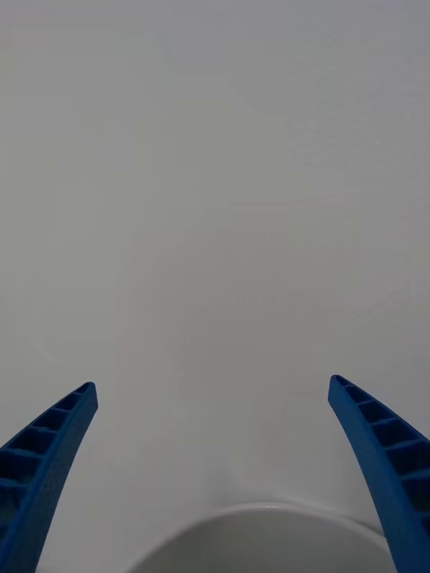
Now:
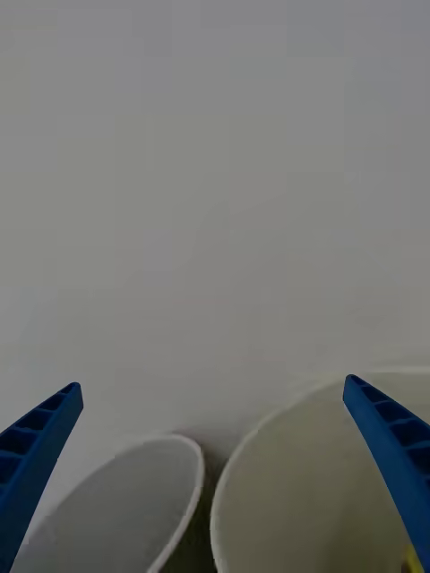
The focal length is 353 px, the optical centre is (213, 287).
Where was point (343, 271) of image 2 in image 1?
out of view
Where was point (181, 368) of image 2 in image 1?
out of view
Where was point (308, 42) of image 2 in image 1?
out of view
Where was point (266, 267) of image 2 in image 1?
out of view
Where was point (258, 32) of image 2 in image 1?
out of view
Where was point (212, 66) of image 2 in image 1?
out of view
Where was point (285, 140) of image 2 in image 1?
out of view
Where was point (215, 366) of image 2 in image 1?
out of view
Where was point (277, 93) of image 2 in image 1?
out of view
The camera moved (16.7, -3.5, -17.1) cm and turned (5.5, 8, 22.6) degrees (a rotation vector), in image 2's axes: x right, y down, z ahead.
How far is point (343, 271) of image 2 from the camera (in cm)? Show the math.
Match in image 1: out of view, so can't triangulate
Depth ≈ 28.5 cm
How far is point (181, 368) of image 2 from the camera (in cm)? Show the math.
Match in image 1: out of view, so can't triangulate
Depth ≈ 34.4 cm
